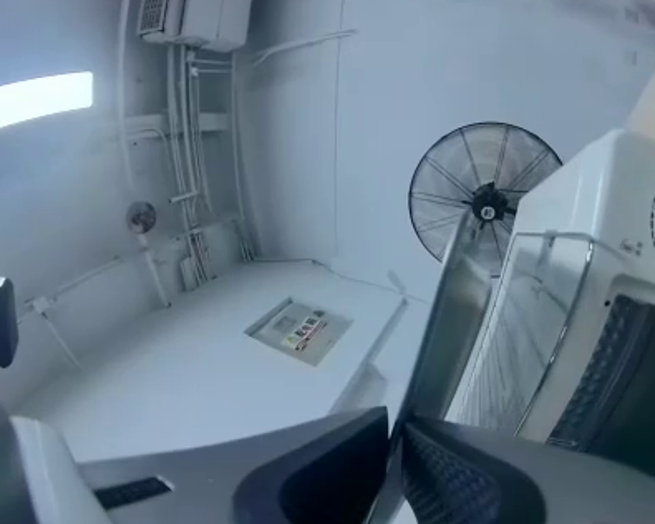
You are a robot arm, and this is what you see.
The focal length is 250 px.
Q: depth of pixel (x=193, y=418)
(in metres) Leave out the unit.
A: 1.026
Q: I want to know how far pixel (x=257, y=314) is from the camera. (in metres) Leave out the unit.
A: 1.719
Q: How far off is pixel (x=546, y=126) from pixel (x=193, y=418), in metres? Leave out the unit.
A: 2.339
